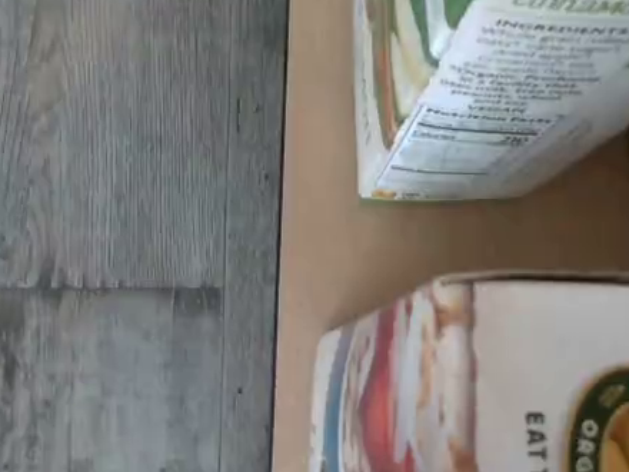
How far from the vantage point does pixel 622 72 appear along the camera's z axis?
0.588 ft

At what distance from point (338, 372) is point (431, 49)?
0.285 ft

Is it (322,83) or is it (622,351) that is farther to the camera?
(322,83)

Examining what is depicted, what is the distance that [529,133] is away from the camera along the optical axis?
22.6cm

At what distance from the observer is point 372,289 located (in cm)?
32.4

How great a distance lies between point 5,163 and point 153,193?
70 millimetres

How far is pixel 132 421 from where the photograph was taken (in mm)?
393

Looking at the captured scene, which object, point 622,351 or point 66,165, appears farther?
point 66,165

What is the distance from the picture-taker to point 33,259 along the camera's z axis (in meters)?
0.405

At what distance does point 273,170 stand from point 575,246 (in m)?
0.151

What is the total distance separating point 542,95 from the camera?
0.636ft

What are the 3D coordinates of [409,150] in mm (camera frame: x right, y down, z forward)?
(28, -25, 250)

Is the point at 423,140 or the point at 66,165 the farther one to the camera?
the point at 66,165

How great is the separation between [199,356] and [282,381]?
0.282ft

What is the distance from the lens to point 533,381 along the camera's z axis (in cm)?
11.1

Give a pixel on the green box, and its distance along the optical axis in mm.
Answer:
[519, 42], 164 mm

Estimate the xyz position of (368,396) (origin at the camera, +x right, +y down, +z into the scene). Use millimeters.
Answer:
(10, 31, 168)

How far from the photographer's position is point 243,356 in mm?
398
